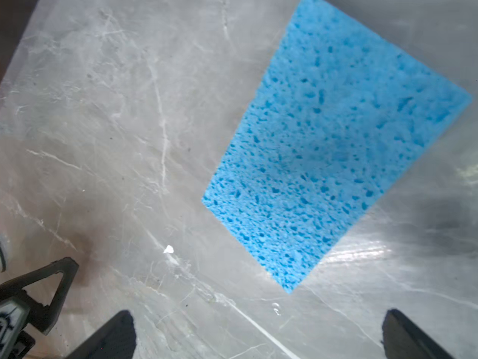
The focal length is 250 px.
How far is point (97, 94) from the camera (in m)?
0.225
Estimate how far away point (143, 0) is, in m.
0.176
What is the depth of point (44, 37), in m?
0.248
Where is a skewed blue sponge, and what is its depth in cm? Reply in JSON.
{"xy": [350, 108], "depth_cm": 11.2}
